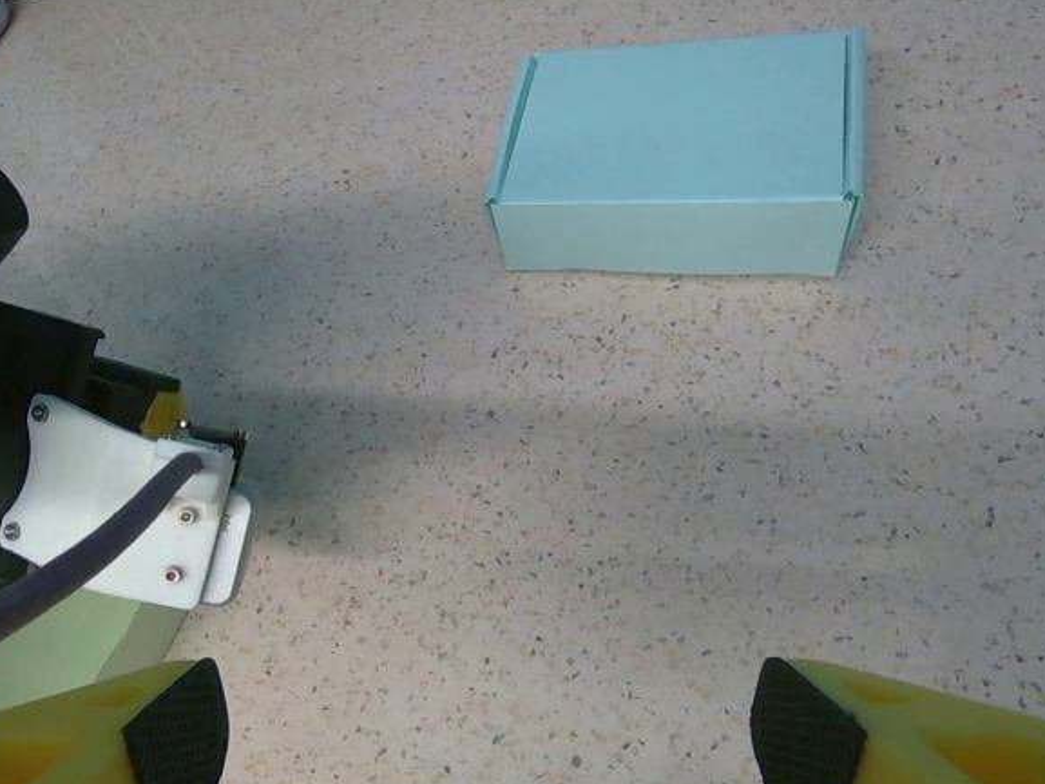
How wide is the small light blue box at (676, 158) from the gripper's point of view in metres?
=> 0.152m
